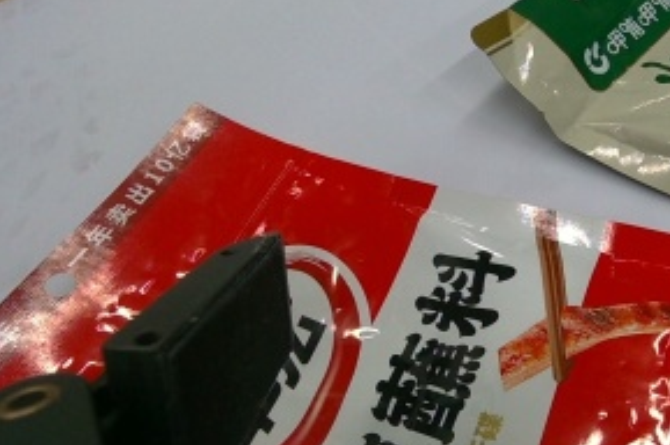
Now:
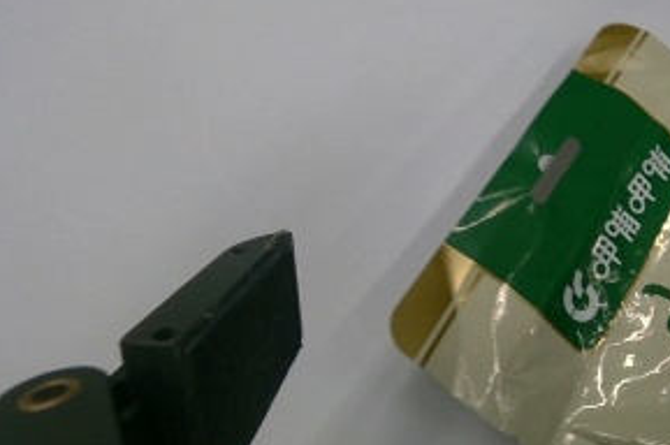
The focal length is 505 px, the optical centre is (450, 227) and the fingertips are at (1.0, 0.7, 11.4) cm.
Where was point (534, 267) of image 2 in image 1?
[566, 33]
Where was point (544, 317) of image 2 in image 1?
[570, 60]
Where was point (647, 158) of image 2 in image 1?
out of view
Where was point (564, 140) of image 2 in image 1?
out of view
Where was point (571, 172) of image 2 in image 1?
out of view
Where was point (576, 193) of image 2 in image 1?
[599, 1]
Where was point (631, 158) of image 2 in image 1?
out of view
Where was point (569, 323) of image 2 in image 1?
[586, 70]
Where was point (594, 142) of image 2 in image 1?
out of view
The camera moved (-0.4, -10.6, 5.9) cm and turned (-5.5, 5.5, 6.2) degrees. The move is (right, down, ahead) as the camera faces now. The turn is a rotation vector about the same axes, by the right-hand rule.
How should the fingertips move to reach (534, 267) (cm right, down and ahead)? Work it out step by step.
In image 1: (566, 33)
Lens distortion: small
Corrected for the turn = (566, 33) rotated by (5.5, -5.5, -6.2) degrees = (495, -31)
Parallax in y = -31 − 267 = -298 px
Pixels from centre = -31 − 227 = -258 px
Depth = (focal length × move down − pixels from centre × move ahead) / parallax = (505 × (-10.6) − (-258) × 5.9) / (-298) = (-5353 − (-1522.2)) / (-298) = -3830.8 / (-298) = 12.9 cm
Right of the camera = (x − centre x) × depth / focal length = (534 − 450) × 12.9 / 505 = 2.1 cm
Down from the camera = (y − centre y) × depth / focal length = (267 − 227) × 12.9 / 505 = 1.0 cm
From the fingertips = (right, down, depth) − fingertips = (2.1, 1.0, 12.9) − (1.0, 0.7, 11.4) = (1.1, 0.3, 1.5) cm
If I closed now, would that point be between the fingertips? maybe
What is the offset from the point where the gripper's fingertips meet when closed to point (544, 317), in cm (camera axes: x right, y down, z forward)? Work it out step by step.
In image 1: (570, 60)
Lens distortion: small
Corrected for the turn = (570, 60) rotated by (5.5, -5.5, -6.2) degrees = (502, -2)
Parallax in y = -2 − 317 = -319 px
Pixels from centre = -2 − 227 = -229 px
Depth = (focal length × move down − pixels from centre × move ahead) / parallax = (505 × (-10.6) − (-229) × 5.9) / (-319) = (-5353 − (-1351.1)) / (-319) = -4001.9 / (-319) = 12.5 cm
Right of the camera = (x − centre x) × depth / focal length = (544 − 450) × 12.5 / 505 = 2.3 cm
Down from the camera = (y − centre y) × depth / focal length = (317 − 227) × 12.5 / 505 = 2.2 cm
From the fingertips = (right, down, depth) − fingertips = (2.3, 2.2, 12.5) − (1.0, 0.7, 11.4) = (1.3, 1.5, 1.1) cm
If I closed now, would that point be between the fingertips? maybe
